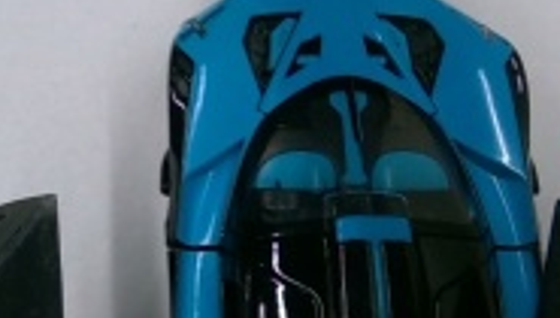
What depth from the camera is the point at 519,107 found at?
12.4 centimetres

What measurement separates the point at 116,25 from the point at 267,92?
4.8cm

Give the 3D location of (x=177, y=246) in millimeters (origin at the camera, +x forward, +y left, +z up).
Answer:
(107, 17, -15)

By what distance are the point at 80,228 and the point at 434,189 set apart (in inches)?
2.73

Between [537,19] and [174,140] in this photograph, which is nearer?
[174,140]

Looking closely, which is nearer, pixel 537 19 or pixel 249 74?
pixel 249 74

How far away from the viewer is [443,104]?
0.123 m

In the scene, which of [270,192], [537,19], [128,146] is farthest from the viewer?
[537,19]

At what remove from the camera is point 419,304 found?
0.101 metres

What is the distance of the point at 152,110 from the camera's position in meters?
0.141

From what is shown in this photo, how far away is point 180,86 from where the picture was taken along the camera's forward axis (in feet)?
0.389

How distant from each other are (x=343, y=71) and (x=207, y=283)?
0.153ft

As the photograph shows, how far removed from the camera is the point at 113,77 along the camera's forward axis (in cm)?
14.3

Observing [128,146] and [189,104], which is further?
[128,146]

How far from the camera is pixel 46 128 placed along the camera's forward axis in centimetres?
13.8

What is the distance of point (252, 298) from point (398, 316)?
0.022m

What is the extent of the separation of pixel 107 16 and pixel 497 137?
0.088m

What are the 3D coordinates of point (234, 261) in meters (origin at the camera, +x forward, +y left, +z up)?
(0.106, 0.008, -0.017)

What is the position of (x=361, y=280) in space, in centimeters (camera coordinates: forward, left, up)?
(10.1, -1.2, -1.9)

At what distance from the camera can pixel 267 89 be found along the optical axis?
0.120m

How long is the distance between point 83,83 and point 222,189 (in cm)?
5.1

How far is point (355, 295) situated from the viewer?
100 mm

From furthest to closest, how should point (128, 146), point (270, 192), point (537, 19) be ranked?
point (537, 19), point (128, 146), point (270, 192)
